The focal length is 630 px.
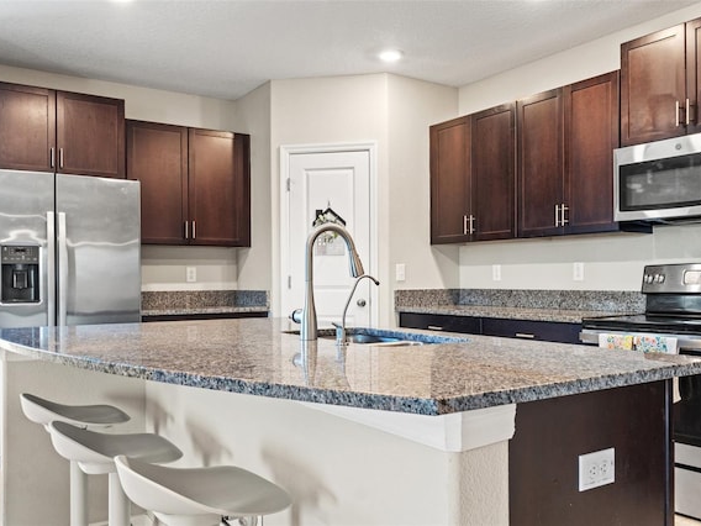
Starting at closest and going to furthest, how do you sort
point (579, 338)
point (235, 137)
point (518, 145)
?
point (579, 338), point (518, 145), point (235, 137)

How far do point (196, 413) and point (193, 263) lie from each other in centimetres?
297

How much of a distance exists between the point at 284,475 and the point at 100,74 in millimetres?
3785

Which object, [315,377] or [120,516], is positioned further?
[120,516]

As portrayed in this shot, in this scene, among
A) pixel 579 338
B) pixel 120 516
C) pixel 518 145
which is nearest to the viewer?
pixel 120 516

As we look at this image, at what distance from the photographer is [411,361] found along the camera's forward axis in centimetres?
151

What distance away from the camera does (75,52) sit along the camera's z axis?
411cm

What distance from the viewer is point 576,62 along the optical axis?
4.04 m

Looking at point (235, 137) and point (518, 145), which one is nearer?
point (518, 145)

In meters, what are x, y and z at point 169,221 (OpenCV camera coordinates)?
(-1.35, -0.31, 4.73)

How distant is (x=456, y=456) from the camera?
42.9 inches

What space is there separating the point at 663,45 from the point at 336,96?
2.21 m

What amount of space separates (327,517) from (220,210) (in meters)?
3.66

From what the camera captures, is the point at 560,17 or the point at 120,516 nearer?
the point at 120,516

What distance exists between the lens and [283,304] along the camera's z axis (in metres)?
4.66

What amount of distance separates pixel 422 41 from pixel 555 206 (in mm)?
1318

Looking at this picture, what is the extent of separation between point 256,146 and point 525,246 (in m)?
2.18

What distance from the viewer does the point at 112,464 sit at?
1776 mm

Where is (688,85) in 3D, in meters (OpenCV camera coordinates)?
(1.66, -0.87, 3.06)

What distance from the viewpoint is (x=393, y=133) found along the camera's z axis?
14.9ft

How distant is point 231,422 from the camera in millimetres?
2054

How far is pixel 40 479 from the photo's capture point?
253 cm

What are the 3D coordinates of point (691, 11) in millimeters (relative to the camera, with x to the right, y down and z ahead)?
(1863, -1371, 3400)
